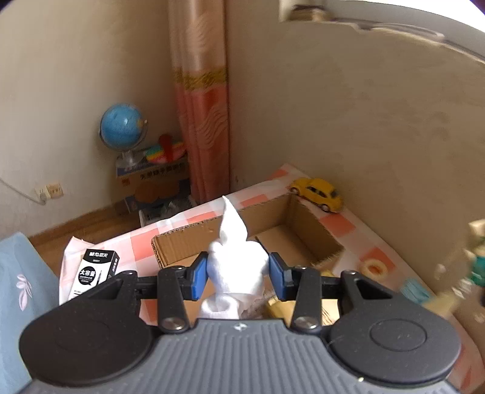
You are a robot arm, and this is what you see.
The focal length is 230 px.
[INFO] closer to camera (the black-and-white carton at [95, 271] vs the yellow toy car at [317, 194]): black-and-white carton
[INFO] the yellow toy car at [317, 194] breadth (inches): 2.1
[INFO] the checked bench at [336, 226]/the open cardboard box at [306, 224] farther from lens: checked bench
